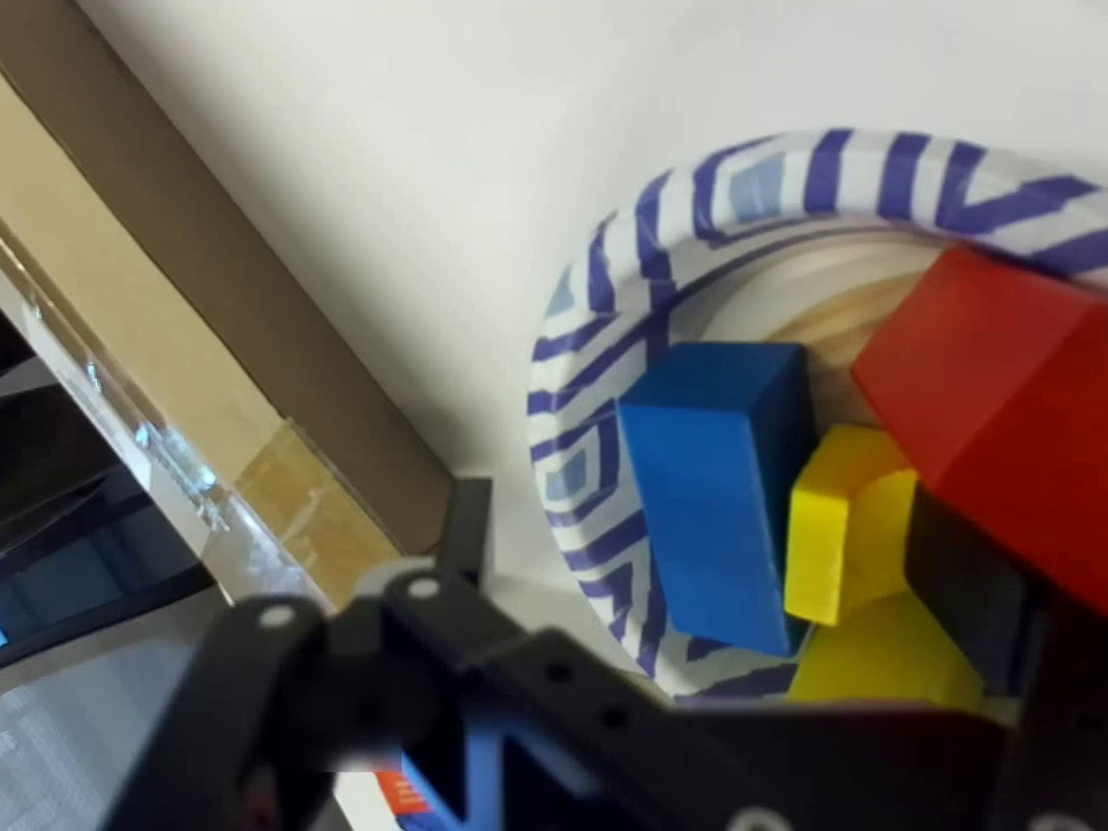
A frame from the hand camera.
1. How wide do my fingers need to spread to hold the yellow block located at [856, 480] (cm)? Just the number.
2.2
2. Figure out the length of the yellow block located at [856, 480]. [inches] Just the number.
1.5
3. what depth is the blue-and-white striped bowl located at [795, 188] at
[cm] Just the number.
13.1
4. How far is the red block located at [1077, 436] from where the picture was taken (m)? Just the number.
0.105
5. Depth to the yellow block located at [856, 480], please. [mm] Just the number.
160
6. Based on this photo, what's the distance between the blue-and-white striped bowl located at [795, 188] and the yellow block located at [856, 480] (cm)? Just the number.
5.9
